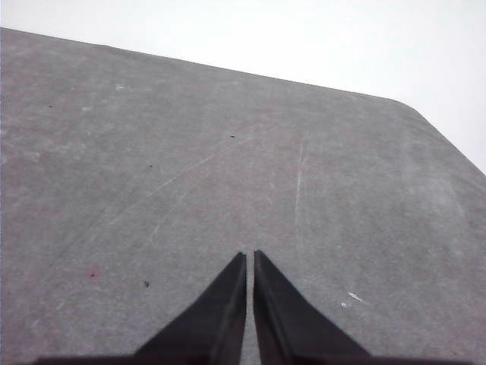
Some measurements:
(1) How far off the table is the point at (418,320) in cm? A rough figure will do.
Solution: It's 0 cm up.
